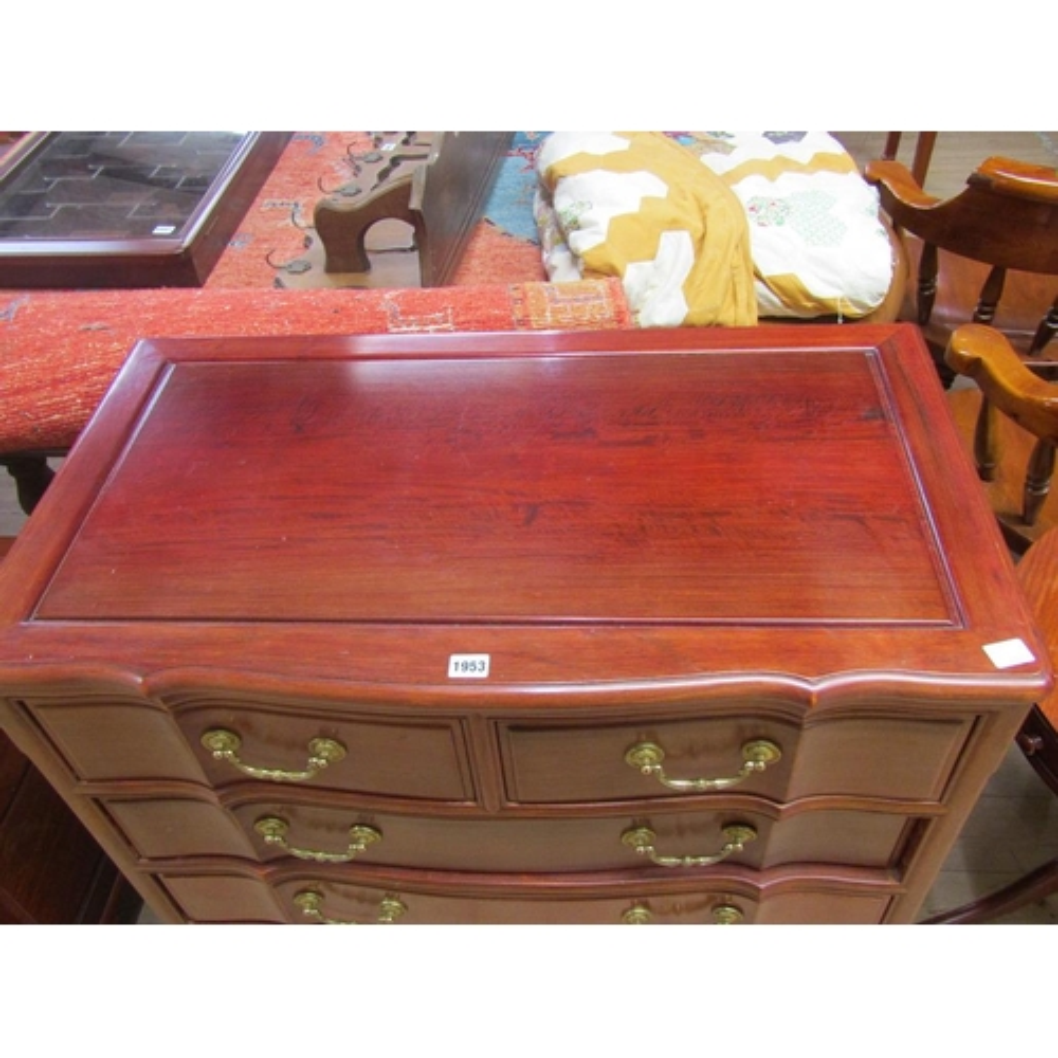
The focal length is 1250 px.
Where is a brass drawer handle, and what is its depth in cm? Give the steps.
Position in the image: (697, 786)
Edges: (625, 762), (781, 756)
Span in the image = √((781 - 625)² + (762 - 756)²) = 156 px
Actual span ≈ 14.2 cm
Distance from the camera = focal length · actual span / span in the image = 1250 · 14.2 / 156 = 113.8 cm
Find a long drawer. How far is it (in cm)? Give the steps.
Position in the image: (511, 836)
Edges: (117, 824), (904, 843)
Span in the image = √((904 - 117)² + (843 - 824)²) = 787 px
Actual span ≈ 79.8 cm
Distance from the camera = focal length · actual span / span in the image = 1250 · 79.8 / 787 = 126.7 cm
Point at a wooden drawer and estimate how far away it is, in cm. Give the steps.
Position in the image: (519, 902)
Edges: (170, 896), (887, 902)
Span in the image = √((887 - 170)² + (902 - 896)²) = 717 px
Actual span ≈ 78.0 cm
Distance from the camera = focal length · actual span / span in the image = 1250 · 78.0 / 717 = 136.0 cm
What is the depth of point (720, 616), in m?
1.096
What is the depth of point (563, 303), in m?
1.471
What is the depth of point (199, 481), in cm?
122.7
